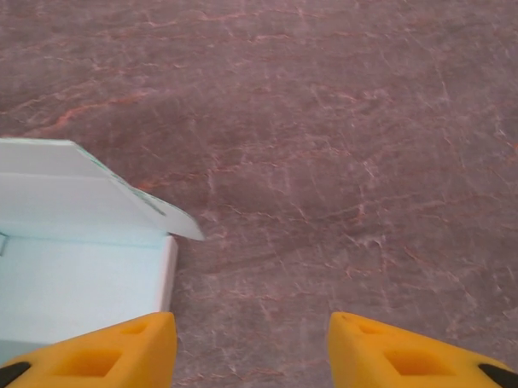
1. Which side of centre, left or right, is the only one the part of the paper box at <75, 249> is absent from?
Right
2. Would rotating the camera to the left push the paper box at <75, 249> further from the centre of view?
No
